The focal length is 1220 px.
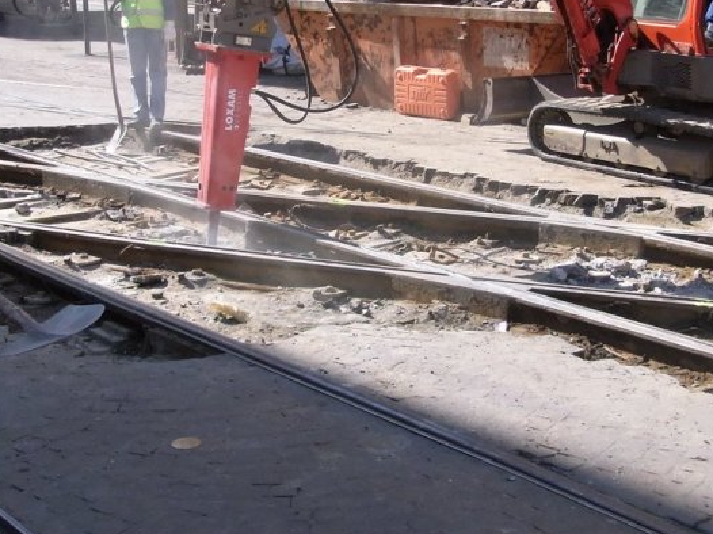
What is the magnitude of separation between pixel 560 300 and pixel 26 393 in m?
2.99

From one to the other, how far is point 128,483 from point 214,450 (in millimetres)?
418

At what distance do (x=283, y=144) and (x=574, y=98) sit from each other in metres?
2.90

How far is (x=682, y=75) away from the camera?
10.0m

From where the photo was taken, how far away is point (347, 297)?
7.42 meters

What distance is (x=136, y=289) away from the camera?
7.58m

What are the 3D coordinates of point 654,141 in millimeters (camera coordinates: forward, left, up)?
(10456, -2559, 1080)

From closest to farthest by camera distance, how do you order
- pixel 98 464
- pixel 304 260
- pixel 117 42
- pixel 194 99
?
1. pixel 98 464
2. pixel 304 260
3. pixel 194 99
4. pixel 117 42

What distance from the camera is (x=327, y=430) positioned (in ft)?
17.5

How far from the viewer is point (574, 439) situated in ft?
17.4

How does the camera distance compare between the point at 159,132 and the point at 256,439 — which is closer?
the point at 256,439

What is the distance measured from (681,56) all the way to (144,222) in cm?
459

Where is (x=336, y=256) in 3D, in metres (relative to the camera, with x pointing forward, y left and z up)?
(8.06, 0.13, 0.07)

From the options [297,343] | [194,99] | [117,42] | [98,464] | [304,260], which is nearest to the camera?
[98,464]

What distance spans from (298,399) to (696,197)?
545cm

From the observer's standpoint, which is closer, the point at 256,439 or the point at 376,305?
the point at 256,439

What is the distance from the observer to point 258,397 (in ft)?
18.5

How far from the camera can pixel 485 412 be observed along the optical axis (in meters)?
5.56

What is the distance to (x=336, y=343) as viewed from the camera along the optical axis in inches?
255

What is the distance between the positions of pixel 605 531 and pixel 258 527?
1.25 meters

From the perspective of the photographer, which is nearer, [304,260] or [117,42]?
[304,260]

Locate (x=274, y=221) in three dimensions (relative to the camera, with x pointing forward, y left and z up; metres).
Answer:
(8.89, 0.60, 0.33)

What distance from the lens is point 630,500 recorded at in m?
4.76
